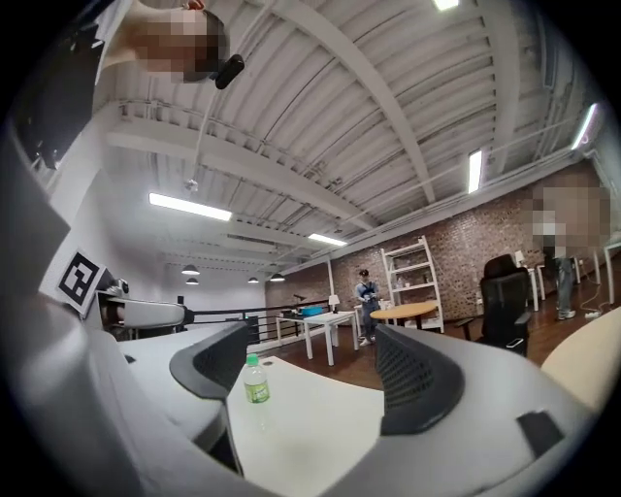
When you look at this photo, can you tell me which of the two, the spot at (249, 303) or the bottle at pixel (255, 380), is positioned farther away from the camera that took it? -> The spot at (249, 303), I'd say.
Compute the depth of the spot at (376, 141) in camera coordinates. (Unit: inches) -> Depth: 66.9 inches.
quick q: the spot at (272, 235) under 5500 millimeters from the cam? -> Yes.
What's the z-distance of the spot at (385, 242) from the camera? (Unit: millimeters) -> Estimated at 4047 millimeters.
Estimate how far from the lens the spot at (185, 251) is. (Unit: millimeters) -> The camera is 3859 millimeters from the spot at (185, 251).
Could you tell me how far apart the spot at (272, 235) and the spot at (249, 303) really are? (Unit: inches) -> 164.8 inches or so.
